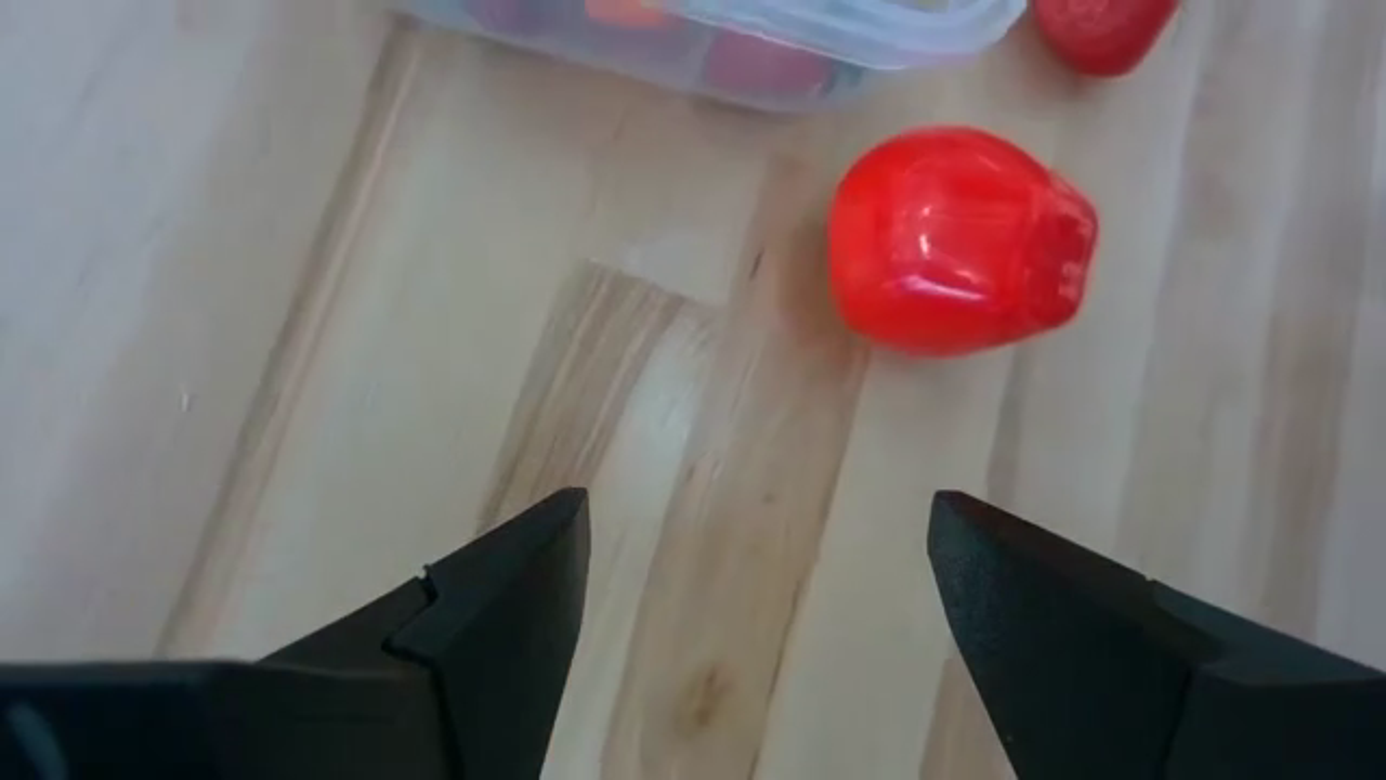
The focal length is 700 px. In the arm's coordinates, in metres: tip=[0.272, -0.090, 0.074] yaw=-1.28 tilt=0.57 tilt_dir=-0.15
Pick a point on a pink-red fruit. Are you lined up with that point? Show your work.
Pink-red fruit: pixel (960, 239)
Spot straight below the gripper: (662, 519)
Error right in the picture: about 0.055 m
Error up in the picture: about 0.061 m
Picture right, in the arm's axes = (cos(yaw), sin(yaw)) = (cos(-1.28), sin(-1.28)) = (0.287, -0.958)
Picture up, in the arm's axes = (-sin(yaw), cos(yaw)) = (0.958, 0.287)
Move = error right * picture right + error up * picture up = 0.055 * (0.287, -0.958) + 0.061 * (0.958, 0.287) = (0.074, -0.035) m
New position = tip + move = (0.272, -0.090) + (0.074, -0.035) = (0.346, -0.125) m
Length of the move = sqrt(0.074^2 + (-0.035)^2) = 0.082 m
Lined up (within 0.02 m)? 0.082 >= 0.02, so no
